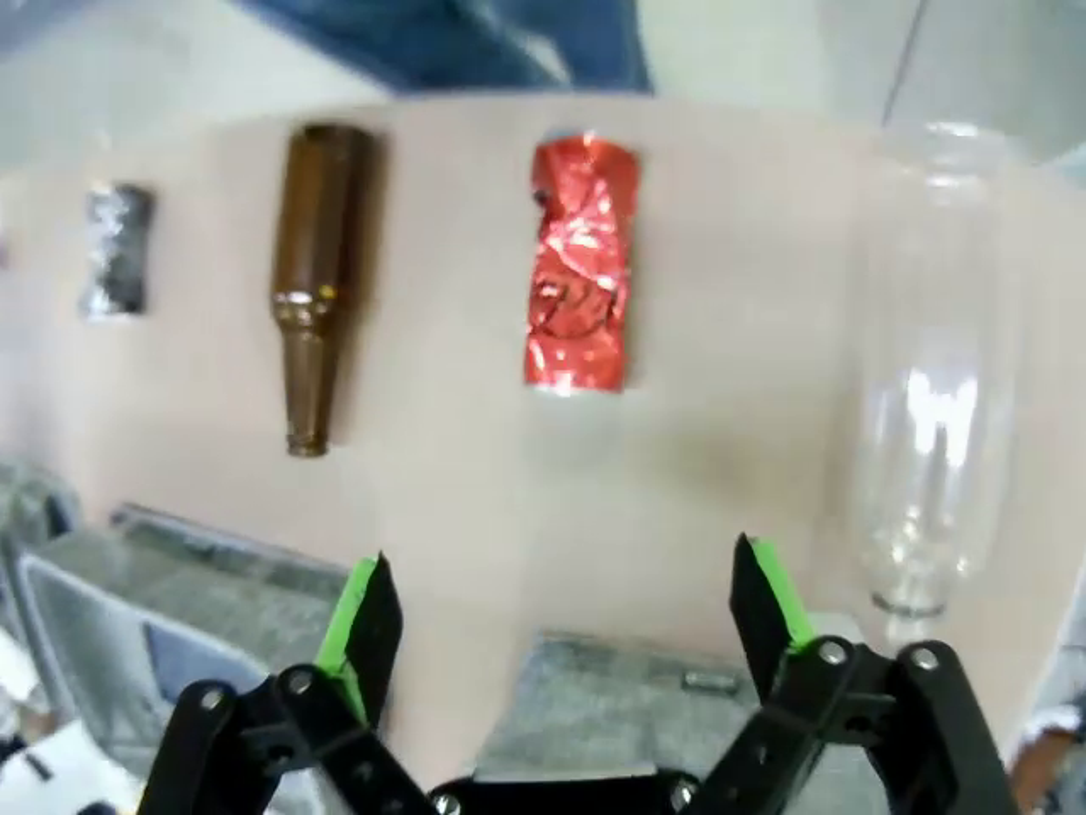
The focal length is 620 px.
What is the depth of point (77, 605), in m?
0.40
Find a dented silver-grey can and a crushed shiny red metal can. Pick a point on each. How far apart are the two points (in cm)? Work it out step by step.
Dented silver-grey can: pixel (114, 250), depth ≈ 37.0 cm
Crushed shiny red metal can: pixel (582, 262), depth ≈ 27.7 cm
Difference in the image plane ≈ 34.3 cm
Depth difference = 37.0 - 27.7 = 9.3 cm
Straight-line distance = √(difference in the image plane² + depth difference²) = √(34.3² + 9.3²) = 35.5 cm
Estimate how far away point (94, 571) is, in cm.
33.8
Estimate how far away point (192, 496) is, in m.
0.42
